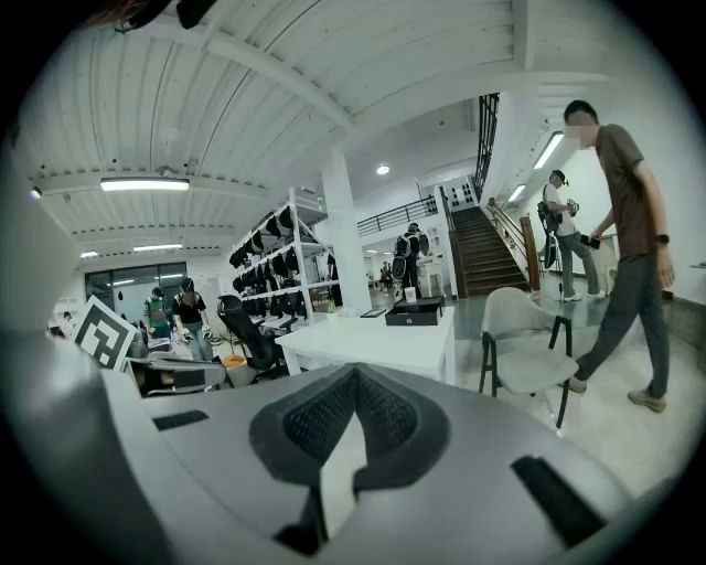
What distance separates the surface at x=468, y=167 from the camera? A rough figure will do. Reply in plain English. 4.6 meters, roughly.
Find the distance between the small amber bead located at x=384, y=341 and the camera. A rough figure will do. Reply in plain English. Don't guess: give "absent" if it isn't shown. absent
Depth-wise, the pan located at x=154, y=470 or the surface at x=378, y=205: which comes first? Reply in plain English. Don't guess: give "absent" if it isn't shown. absent
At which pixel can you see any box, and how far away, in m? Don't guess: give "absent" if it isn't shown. x=415, y=315, 0.7 meters
